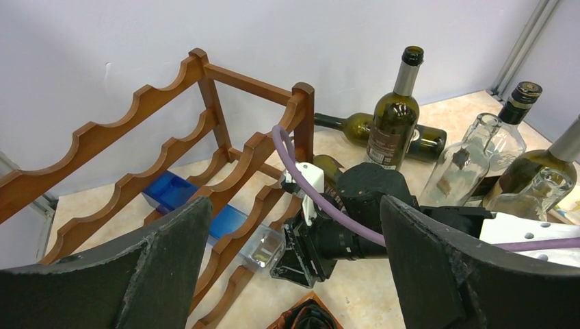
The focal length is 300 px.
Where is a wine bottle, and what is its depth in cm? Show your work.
Location: (395, 118)
Edge pixels: (379, 100), (419, 113)
Span in pixels = √((419 - 379)² + (113 - 100)²) = 42 px
Physical span ≈ 6.8 cm
Distance from the camera = focal length · physical span / span in pixels = 300 · 6.8 / 42 = 48.6 cm
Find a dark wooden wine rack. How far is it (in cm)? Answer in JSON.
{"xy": [24, 185], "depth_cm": 33.4}
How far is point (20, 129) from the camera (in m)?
0.53
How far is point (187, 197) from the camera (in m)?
0.52
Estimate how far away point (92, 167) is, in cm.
63.3
